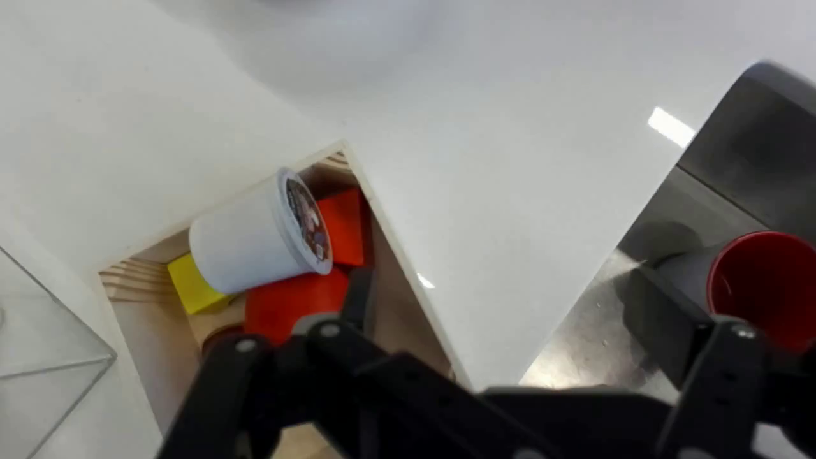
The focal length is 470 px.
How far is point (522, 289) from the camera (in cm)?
26.5
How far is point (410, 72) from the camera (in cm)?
28.7
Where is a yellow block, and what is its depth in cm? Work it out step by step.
Position in the image: (199, 297)
Edge pixels: (170, 264), (213, 308)
Size in pixels = √((213 − 170)² + (308 − 264)²) = 62 px
Real size ≈ 3.1 cm
Depth = focal length × real size ÷ size in pixels = 470 × 3.1 ÷ 62 = 23.5 cm
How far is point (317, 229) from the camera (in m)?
0.205
